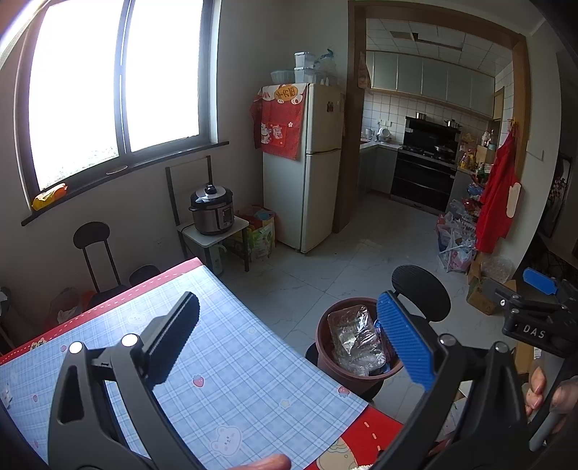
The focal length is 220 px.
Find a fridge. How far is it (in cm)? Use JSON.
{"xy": [300, 188], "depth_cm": 165.5}
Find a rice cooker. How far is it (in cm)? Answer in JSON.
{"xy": [211, 203], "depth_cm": 124.3}
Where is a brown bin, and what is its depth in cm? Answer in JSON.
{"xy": [358, 384], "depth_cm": 43.1}
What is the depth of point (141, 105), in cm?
104.8
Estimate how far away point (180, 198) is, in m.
1.436
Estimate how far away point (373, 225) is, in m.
2.451
